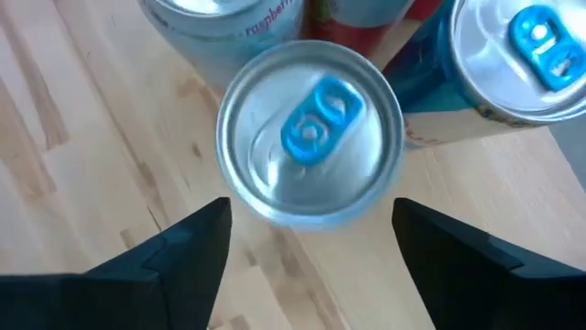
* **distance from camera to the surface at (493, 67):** 3.2 inches
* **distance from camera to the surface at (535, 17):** 3.3 inches
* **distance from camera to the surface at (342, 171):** 3.5 inches
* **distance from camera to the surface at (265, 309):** 14.1 inches
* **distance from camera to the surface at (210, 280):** 3.3 inches
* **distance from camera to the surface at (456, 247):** 2.9 inches
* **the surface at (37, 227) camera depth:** 14.1 inches
